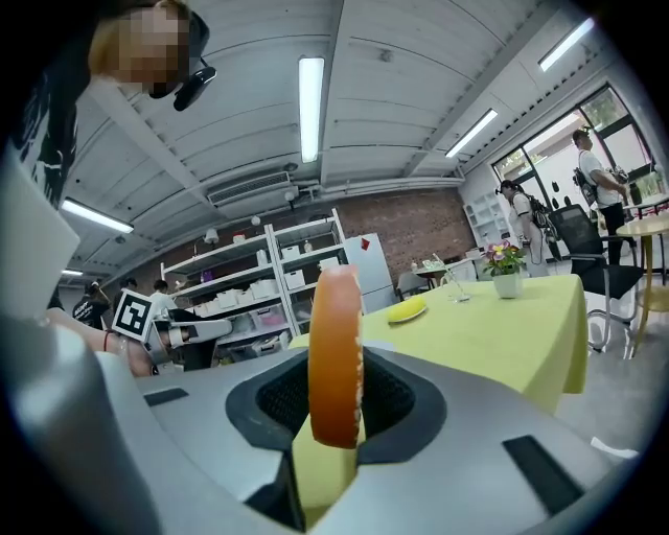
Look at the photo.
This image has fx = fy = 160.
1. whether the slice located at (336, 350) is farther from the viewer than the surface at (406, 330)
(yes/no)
No
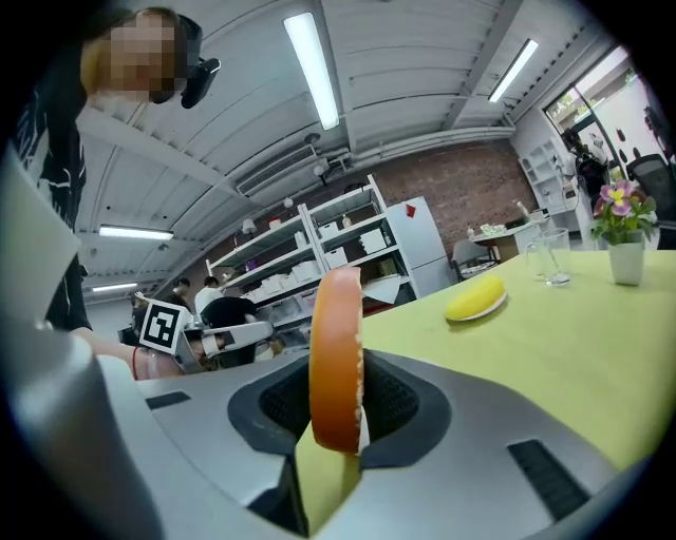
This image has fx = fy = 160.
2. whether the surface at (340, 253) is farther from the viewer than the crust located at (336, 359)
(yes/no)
Yes
